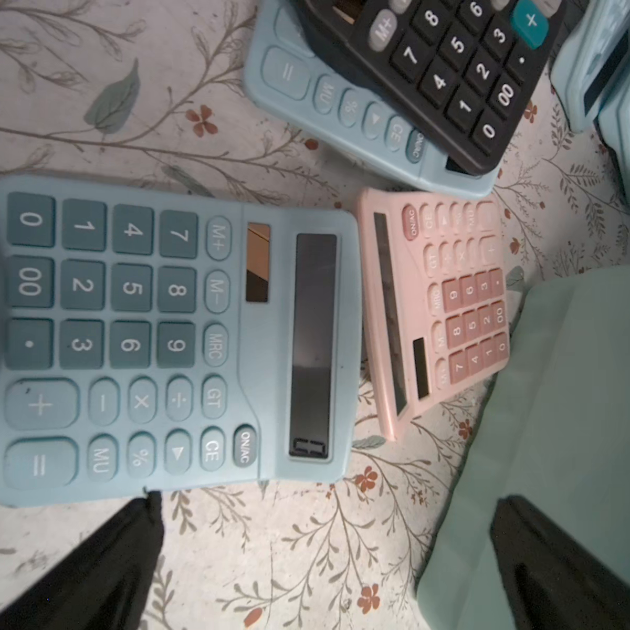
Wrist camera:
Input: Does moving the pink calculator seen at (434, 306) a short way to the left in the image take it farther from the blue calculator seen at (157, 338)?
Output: No.
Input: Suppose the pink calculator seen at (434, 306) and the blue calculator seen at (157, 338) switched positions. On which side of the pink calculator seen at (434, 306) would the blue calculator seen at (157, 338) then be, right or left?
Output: Right.
